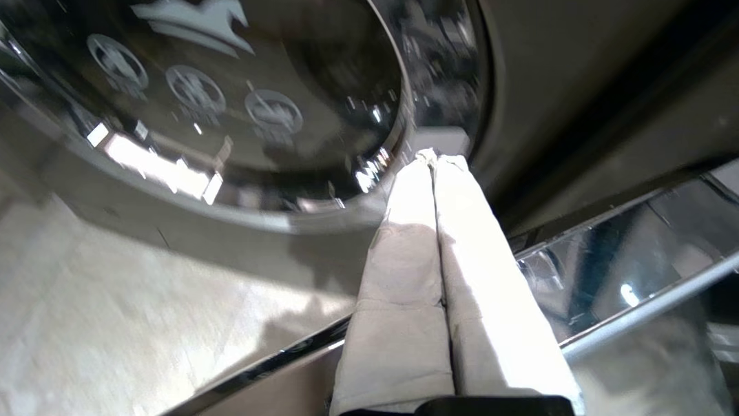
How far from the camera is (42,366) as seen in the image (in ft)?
2.659

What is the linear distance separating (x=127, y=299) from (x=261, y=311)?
0.248 m

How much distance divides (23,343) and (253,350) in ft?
1.300

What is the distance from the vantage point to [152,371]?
2.724 ft

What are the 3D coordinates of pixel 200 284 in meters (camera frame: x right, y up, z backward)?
(-0.331, -0.150, -0.893)

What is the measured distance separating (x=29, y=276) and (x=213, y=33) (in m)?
0.747

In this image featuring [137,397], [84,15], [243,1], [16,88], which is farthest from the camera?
[137,397]

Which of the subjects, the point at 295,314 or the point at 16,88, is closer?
the point at 16,88

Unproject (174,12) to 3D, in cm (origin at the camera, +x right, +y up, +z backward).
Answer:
(-15.6, 15.6, -36.0)

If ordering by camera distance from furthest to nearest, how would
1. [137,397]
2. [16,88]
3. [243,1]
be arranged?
[137,397] → [16,88] → [243,1]

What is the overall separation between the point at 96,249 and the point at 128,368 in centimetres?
23.7

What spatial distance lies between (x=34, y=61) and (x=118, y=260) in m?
0.504

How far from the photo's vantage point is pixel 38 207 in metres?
0.905

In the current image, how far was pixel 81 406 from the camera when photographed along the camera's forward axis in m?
0.798

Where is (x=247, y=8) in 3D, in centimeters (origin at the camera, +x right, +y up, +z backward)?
(-9.4, 15.3, -34.5)

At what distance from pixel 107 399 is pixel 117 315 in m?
0.145

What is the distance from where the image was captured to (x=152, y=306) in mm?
868

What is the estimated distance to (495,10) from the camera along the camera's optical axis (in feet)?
0.957

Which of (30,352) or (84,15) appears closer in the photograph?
(84,15)

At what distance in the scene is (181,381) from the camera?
83.1cm

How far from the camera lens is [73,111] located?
0.529m

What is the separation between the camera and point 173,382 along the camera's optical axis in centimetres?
82.9
